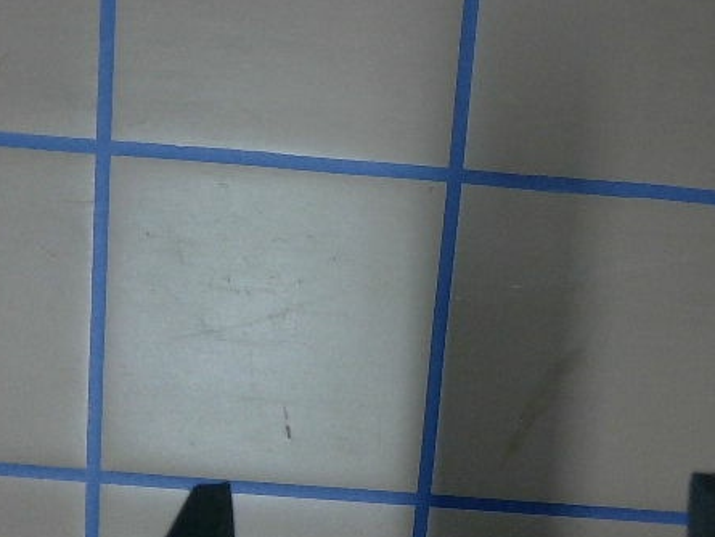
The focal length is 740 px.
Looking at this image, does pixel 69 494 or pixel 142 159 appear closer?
pixel 142 159

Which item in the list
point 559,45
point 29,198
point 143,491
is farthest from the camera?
point 143,491

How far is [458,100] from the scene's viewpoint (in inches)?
19.48

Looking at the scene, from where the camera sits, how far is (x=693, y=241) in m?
0.509

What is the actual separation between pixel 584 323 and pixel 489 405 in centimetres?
9.0

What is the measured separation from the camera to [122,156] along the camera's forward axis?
0.513 metres

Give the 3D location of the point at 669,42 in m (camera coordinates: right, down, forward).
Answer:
(0.210, -0.152, 0.481)

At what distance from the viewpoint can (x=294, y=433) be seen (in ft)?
1.802

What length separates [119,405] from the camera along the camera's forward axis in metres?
0.550

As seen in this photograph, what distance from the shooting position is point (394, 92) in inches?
19.51

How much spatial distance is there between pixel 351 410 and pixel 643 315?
0.722 ft

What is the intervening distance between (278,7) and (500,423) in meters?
0.330

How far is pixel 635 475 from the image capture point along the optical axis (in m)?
0.546

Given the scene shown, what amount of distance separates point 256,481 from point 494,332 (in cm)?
20.5

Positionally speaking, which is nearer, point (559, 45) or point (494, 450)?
point (559, 45)

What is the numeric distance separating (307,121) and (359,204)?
67 mm

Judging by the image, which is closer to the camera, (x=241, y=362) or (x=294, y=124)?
(x=294, y=124)

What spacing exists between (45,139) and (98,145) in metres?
0.036

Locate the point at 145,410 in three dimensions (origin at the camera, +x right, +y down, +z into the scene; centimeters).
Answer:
(-15.2, 10.2, 55.0)

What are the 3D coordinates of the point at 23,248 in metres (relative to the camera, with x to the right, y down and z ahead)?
(-0.231, -0.014, 0.529)

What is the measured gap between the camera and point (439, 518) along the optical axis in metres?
0.559

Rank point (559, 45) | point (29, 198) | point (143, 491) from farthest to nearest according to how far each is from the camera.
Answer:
point (143, 491), point (29, 198), point (559, 45)

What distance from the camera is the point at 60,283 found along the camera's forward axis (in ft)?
1.749
